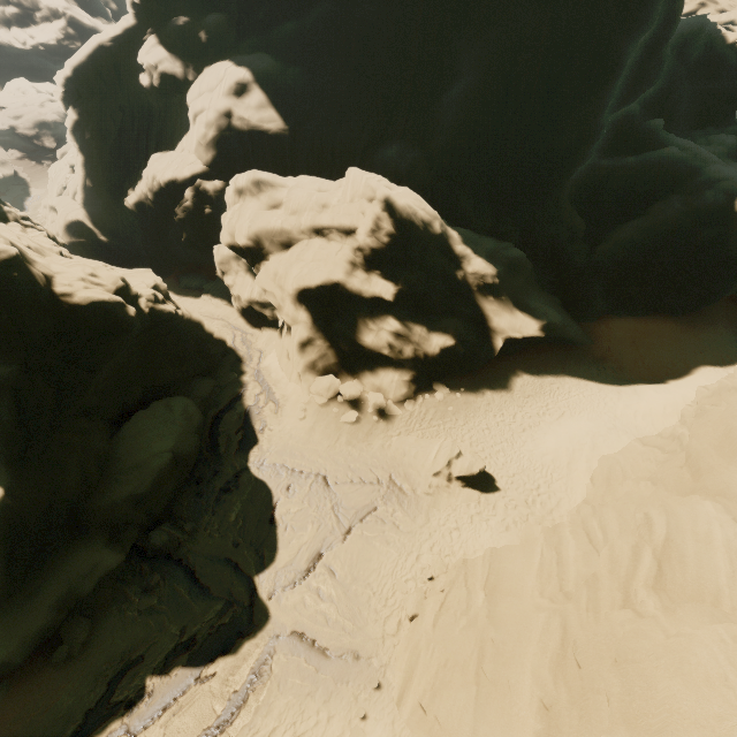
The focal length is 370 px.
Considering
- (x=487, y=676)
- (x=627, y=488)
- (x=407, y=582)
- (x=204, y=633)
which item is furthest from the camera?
(x=627, y=488)

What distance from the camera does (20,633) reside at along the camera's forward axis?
37.1 feet

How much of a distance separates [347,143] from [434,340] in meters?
19.9

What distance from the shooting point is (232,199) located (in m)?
25.3

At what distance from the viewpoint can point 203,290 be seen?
35.6 metres

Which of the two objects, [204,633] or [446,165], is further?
[446,165]

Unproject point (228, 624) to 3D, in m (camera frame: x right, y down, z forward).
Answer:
(-4.86, 8.90, 12.80)

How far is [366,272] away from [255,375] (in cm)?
1023

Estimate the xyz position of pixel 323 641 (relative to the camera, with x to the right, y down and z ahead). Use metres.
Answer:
(-1.54, 9.28, 12.51)

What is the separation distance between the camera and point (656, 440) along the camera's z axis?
1838 centimetres

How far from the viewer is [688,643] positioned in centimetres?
645

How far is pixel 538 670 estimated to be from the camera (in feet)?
30.9

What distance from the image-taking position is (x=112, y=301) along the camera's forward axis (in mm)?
14016

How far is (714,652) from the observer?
6.09 m

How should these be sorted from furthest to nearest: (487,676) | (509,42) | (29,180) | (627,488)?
(29,180) > (509,42) > (627,488) > (487,676)

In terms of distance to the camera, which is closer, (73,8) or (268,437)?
(268,437)

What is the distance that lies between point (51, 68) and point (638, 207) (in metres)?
107

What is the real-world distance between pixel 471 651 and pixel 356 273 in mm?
19148

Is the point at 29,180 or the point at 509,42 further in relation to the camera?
the point at 29,180

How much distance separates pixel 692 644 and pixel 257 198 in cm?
2760

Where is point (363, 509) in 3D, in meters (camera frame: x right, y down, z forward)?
(-0.24, 6.43, 16.80)

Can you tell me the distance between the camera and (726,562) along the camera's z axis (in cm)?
896

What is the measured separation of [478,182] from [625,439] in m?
23.1
